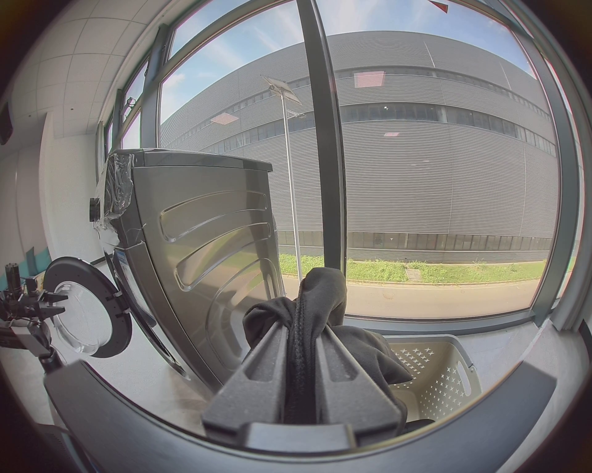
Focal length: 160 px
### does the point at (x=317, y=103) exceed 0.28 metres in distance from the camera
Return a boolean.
true

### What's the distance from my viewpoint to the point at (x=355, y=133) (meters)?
roughly 0.50 metres

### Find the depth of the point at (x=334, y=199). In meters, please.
roughly 0.54 metres

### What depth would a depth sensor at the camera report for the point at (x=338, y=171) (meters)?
roughly 0.51 metres

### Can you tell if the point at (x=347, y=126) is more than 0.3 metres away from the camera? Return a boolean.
true

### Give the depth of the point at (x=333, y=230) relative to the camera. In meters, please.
roughly 0.57 metres

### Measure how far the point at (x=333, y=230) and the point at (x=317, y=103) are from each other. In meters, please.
roughly 0.47 metres

